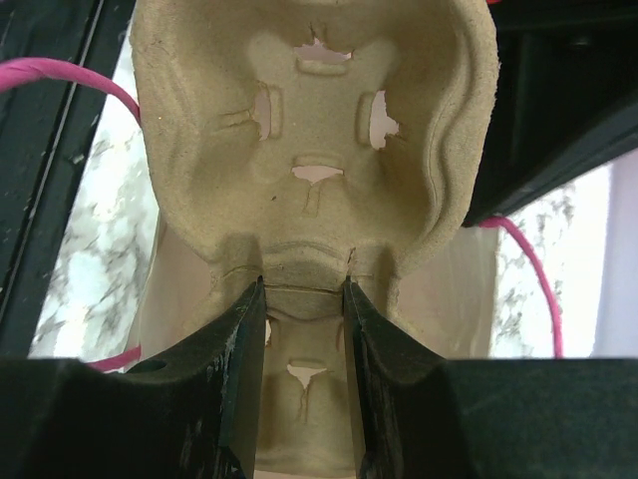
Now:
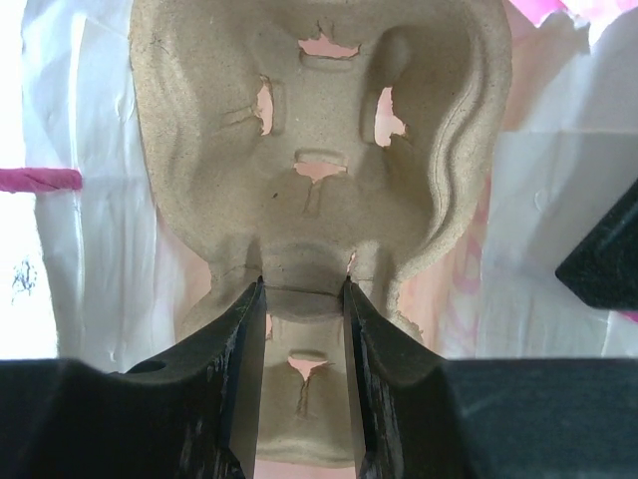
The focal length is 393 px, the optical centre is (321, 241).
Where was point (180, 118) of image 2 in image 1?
moved
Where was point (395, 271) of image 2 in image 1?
moved
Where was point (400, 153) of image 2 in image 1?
moved
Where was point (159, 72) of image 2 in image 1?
moved
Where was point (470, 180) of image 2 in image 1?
moved
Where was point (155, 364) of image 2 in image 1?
on the gripper
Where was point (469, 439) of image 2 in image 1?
on the gripper
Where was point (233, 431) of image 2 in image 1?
on the gripper
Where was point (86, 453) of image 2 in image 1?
on the gripper
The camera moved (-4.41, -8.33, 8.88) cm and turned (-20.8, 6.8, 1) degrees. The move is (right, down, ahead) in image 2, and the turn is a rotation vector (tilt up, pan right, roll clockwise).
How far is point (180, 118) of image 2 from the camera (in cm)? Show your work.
Match in image 1: it moved, so can't triangulate
Estimated depth ≈ 11.8 cm
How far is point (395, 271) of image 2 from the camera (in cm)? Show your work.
Match in image 1: it moved, so can't triangulate
Estimated depth ≈ 13.7 cm
